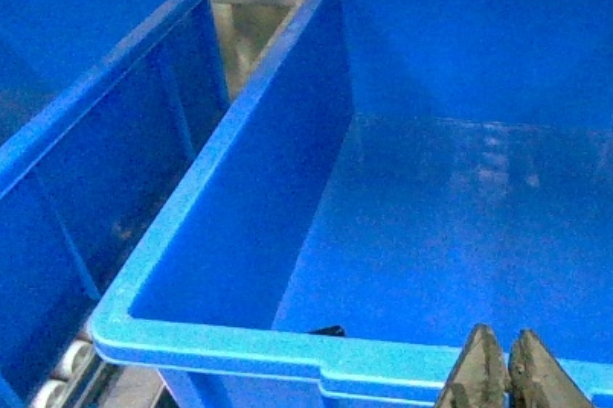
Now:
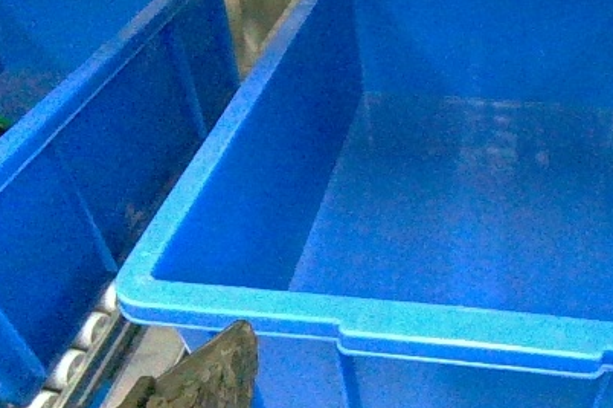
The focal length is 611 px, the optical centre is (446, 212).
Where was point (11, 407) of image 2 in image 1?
out of view
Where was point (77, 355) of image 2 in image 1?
[56, 386]
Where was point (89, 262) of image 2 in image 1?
[70, 288]
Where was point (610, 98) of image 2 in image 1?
[603, 119]
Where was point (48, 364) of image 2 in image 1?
[25, 396]
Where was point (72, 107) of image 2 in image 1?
[54, 133]
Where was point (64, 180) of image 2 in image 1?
[46, 207]
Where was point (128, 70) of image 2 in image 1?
[114, 94]
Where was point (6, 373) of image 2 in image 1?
out of view
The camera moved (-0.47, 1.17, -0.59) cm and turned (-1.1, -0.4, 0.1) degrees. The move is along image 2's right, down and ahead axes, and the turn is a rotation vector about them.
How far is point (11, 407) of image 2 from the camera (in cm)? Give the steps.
Same point in image 1: out of view, so can't triangulate
Depth ≈ 40.3 cm
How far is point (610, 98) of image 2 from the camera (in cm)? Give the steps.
Same point in image 1: (603, 119)
Lens distortion: small
Corrected for the turn = (603, 119) rotated by (1.1, 0.4, -0.1) degrees = (608, 107)
Disparity in y = 107 - 98 = 9 px, too small to triangulate
Depth ≈ 71.9 cm
